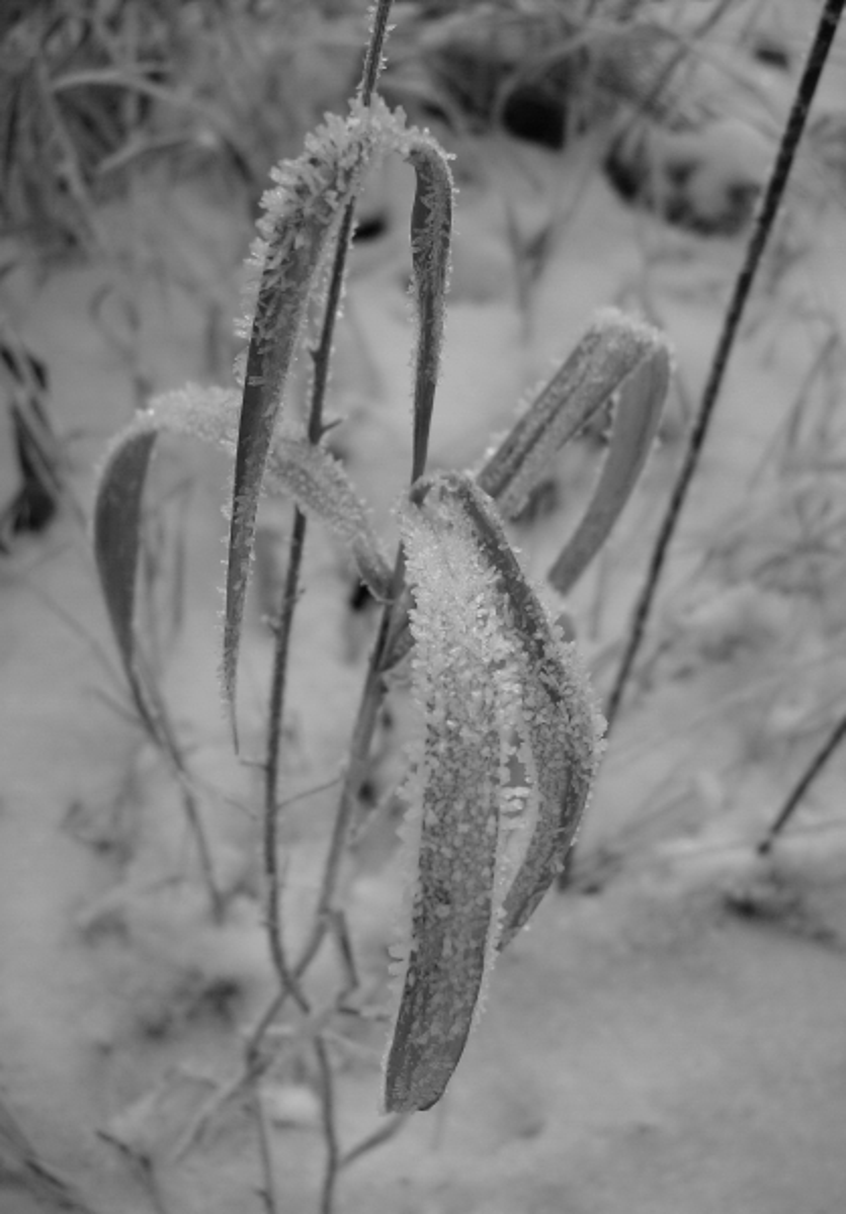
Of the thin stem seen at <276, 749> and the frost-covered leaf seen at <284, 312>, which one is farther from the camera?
the thin stem
